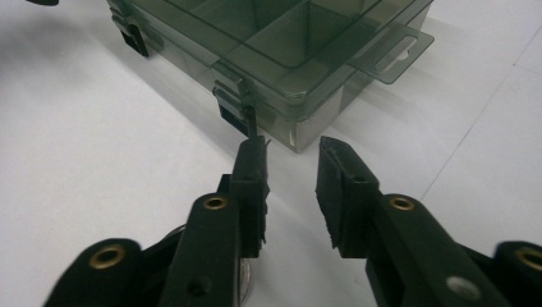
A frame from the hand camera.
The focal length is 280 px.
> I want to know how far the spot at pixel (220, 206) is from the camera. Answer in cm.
7.2 centimeters
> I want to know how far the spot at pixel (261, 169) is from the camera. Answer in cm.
8.1 centimeters
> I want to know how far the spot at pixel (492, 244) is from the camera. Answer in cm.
12.0 centimeters
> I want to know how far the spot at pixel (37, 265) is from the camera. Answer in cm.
13.8 centimeters
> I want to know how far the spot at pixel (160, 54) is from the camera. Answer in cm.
20.7 centimeters
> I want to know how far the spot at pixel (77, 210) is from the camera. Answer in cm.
15.1 centimeters
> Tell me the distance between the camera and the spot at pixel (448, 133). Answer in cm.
15.0 centimeters
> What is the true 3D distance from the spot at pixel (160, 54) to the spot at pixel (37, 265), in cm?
15.1 centimeters
